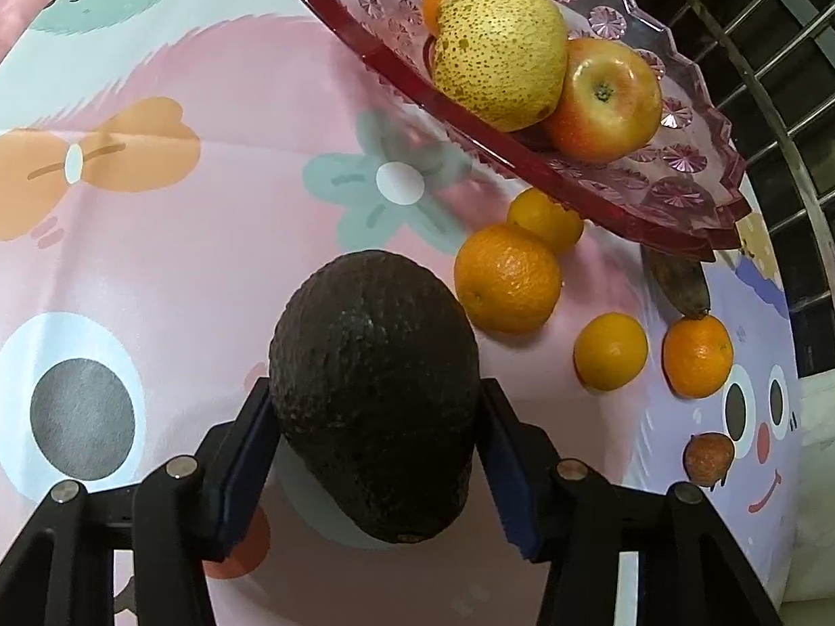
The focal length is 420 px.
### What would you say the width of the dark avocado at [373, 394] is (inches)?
It's about 2.0 in across.

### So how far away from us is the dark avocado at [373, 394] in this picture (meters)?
Somewhere near 0.087 m.

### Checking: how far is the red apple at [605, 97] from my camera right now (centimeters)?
About 15.9 cm.

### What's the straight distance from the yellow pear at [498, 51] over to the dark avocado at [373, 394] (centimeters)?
Just about 13.7 cm.

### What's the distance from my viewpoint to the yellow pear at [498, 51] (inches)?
It's roughly 5.6 in from the lens.

